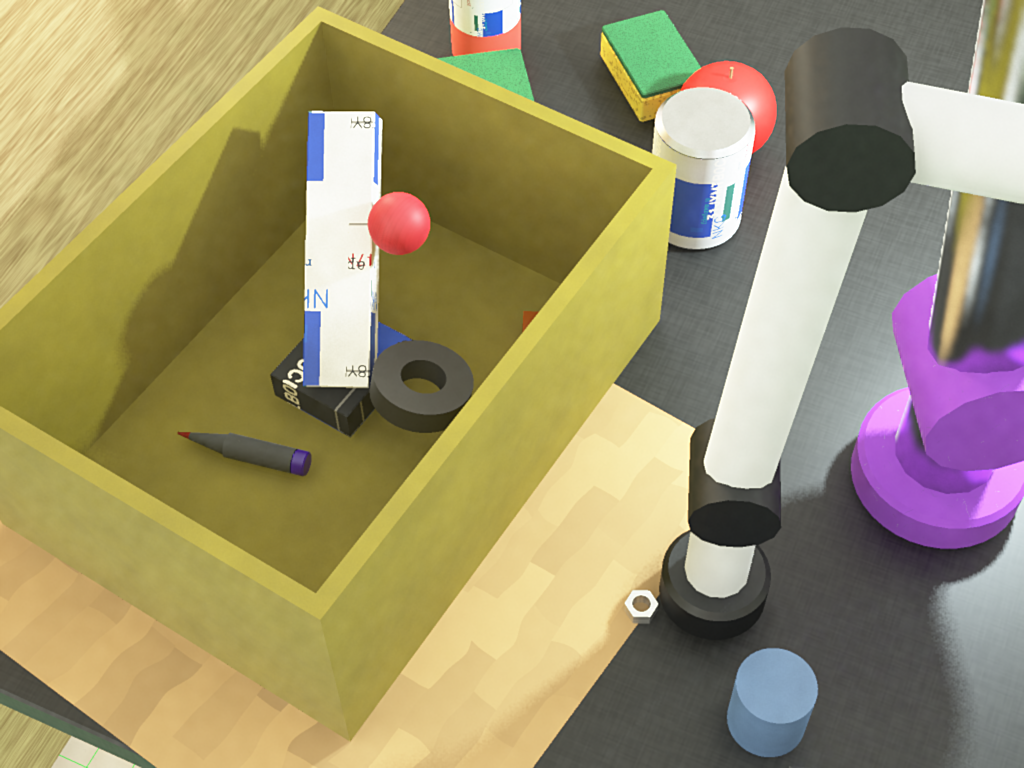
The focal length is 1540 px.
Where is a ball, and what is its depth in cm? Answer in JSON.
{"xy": [398, 223], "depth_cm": 103.4}
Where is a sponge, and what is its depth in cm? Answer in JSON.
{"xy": [647, 60], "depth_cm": 128.9}
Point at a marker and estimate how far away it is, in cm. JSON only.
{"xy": [255, 451], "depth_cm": 108.1}
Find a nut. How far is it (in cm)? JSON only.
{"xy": [642, 598], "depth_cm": 102.7}
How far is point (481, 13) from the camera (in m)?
1.28
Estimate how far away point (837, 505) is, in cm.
107.4
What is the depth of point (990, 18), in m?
0.73
